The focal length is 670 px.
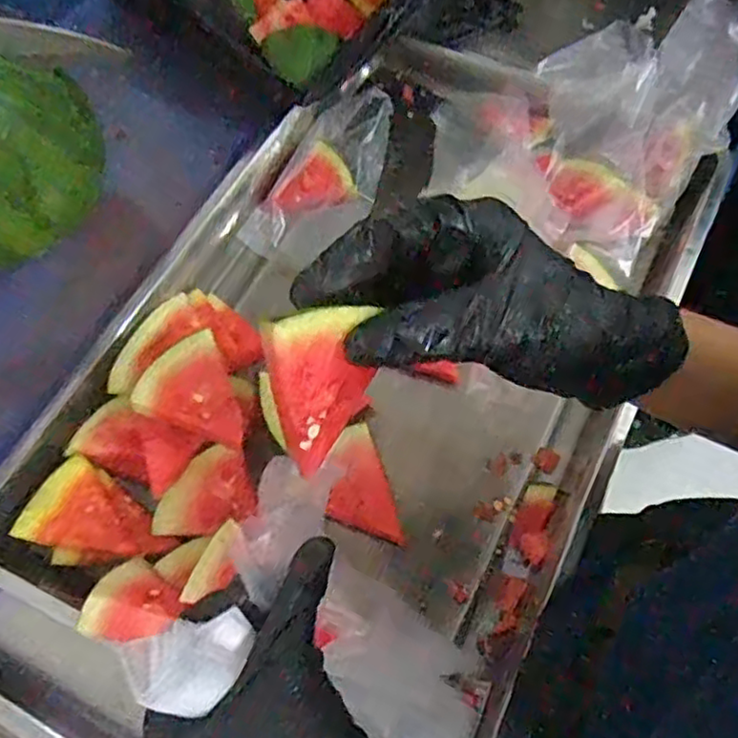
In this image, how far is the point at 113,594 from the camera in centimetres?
43.5

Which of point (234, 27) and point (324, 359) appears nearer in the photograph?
point (324, 359)

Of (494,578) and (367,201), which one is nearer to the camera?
(494,578)

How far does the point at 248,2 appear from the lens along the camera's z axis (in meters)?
0.604

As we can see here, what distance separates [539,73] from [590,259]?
202 millimetres

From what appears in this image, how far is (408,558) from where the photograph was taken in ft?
1.616

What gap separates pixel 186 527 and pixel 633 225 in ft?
1.442

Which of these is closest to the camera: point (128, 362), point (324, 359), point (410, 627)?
point (324, 359)

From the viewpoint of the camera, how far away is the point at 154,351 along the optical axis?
52.1cm

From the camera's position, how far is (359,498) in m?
0.499

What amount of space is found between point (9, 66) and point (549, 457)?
46.3cm

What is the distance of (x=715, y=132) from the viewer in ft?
1.765

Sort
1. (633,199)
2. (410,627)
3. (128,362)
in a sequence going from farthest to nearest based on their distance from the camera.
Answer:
(633,199) > (128,362) > (410,627)

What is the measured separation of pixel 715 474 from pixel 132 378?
42.9 cm

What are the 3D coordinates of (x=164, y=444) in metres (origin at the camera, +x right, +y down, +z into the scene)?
(-0.146, 0.055, 0.494)

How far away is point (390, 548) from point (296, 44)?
440 mm

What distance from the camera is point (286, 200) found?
620 mm

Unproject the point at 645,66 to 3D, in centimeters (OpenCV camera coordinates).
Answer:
(24.5, -26.8, 57.4)

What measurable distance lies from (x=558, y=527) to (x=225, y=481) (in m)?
0.247

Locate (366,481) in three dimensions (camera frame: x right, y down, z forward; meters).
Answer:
(-0.002, 0.085, 0.504)

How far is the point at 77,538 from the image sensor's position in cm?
47.9

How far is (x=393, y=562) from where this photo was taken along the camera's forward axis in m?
0.490
